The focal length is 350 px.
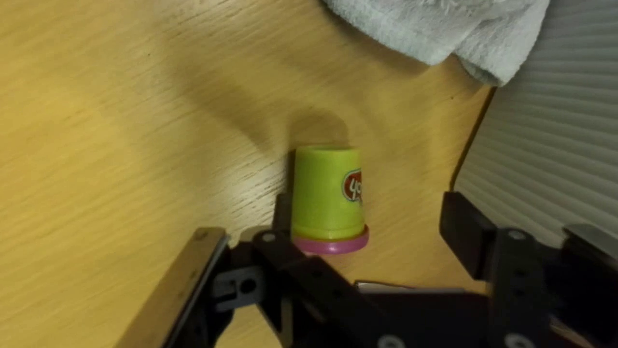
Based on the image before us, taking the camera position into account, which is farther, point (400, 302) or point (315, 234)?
point (315, 234)

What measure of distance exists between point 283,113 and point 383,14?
7.6 centimetres

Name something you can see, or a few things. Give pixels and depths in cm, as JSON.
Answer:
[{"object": "yellow container", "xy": [327, 194], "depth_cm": 18.4}]

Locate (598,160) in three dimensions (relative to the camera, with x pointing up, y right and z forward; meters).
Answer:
(0.006, 0.127, 0.155)

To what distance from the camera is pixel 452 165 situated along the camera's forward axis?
24.7cm

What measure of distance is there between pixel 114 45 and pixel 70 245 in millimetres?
117

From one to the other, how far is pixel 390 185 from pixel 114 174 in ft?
0.561

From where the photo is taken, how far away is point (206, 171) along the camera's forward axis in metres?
0.211

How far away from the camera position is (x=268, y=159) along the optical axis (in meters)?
0.217

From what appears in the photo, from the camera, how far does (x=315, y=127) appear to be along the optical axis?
218 mm

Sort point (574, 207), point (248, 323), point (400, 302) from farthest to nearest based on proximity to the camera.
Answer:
point (248, 323), point (574, 207), point (400, 302)

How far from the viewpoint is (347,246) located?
0.188m

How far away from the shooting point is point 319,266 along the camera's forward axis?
9.4cm

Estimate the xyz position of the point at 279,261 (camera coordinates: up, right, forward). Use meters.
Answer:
(-0.025, -0.008, 0.101)

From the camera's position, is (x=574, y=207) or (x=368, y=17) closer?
(x=574, y=207)

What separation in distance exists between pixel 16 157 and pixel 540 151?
0.903 ft

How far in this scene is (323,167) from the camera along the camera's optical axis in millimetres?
182

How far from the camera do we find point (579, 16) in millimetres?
182
